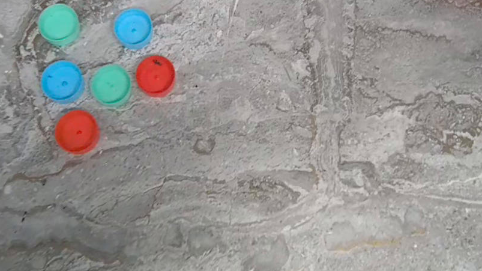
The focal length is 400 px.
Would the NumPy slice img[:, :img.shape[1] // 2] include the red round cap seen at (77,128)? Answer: yes
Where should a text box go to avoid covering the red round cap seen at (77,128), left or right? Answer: right
